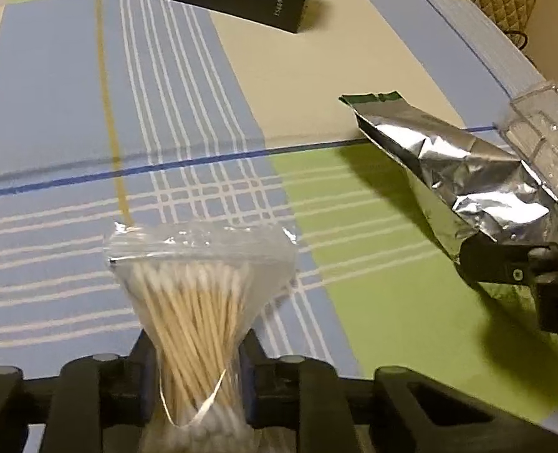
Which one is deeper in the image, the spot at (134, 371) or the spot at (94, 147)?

spot at (94, 147)

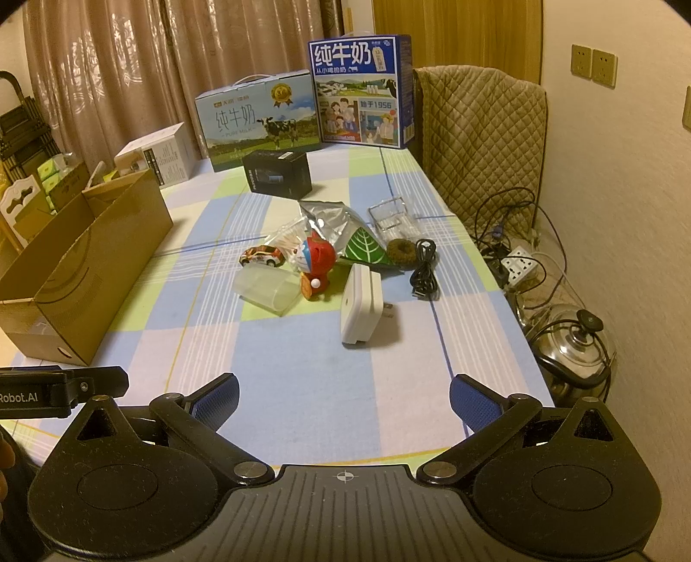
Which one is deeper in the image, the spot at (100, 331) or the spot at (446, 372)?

spot at (100, 331)

